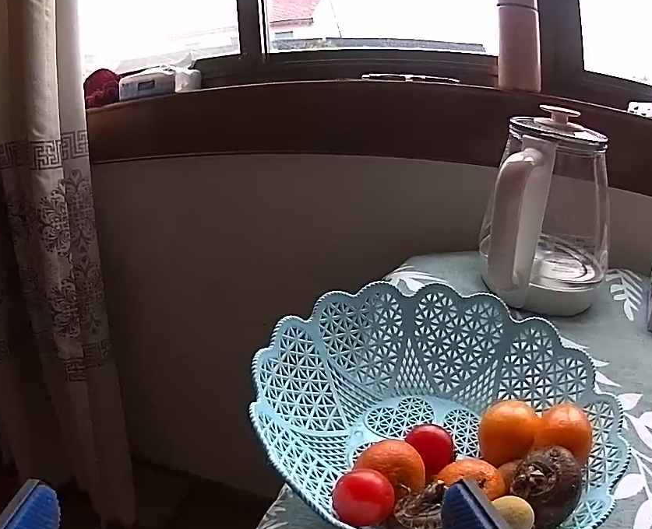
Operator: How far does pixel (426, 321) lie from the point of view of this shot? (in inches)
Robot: 13.4 inches
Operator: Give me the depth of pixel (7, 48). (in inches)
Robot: 26.8 inches
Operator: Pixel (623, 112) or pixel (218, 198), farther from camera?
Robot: pixel (218, 198)
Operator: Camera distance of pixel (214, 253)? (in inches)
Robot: 32.7 inches
